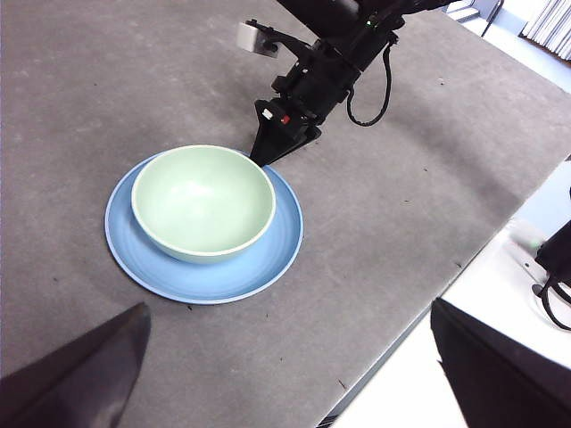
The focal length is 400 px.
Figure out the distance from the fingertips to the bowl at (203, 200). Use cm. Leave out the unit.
35.1
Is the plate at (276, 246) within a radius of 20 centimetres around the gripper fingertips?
No
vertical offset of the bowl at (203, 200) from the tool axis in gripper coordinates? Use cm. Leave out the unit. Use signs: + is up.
-7.4
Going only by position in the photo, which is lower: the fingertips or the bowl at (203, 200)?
The fingertips
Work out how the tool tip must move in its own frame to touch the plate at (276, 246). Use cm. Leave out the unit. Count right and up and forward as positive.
-1.8, -11.4, 29.2
